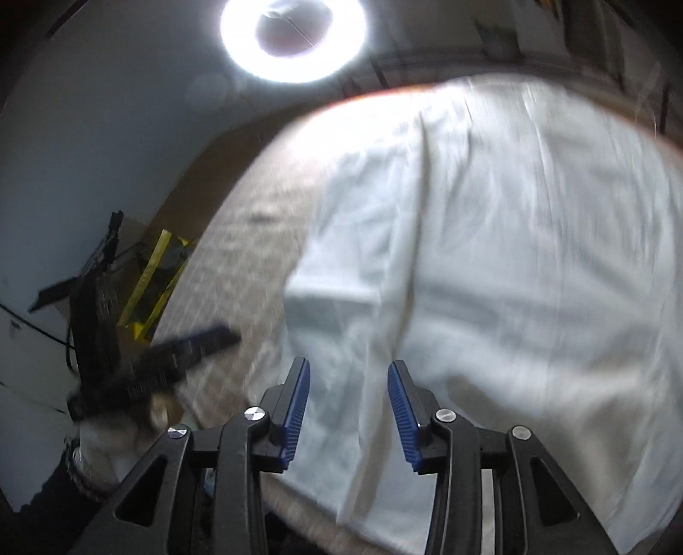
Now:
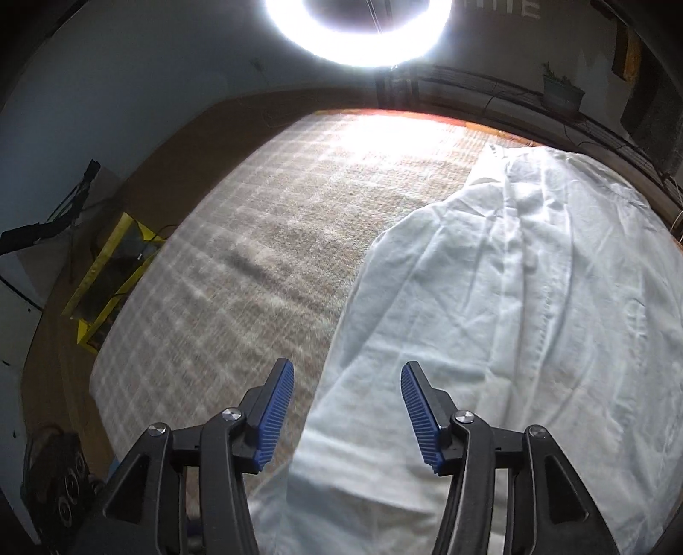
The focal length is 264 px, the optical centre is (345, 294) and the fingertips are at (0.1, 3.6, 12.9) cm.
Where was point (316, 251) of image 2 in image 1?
[302, 195]
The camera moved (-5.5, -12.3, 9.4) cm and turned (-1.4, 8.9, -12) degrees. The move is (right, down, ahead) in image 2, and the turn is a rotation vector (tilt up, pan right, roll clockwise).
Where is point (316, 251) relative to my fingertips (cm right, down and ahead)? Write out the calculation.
Same point in image 1: (302, 195)
Lens distortion: too large to triangulate
Depth ≈ 23.6 cm
Right of the camera = (x - centre x) · depth / focal length = (316 - 345) · 23.6 / 264 = -2.6 cm
Down from the camera = (y - centre y) · depth / focal length = (251 - 294) · 23.6 / 264 = -3.8 cm
Offset = (right, down, depth) - fingertips = (-2.6, -3.8, 23.6) - (0.1, 3.6, 12.9) = (-2.7, -7.4, 10.7) cm
If I closed now, would that point be between the fingertips? no
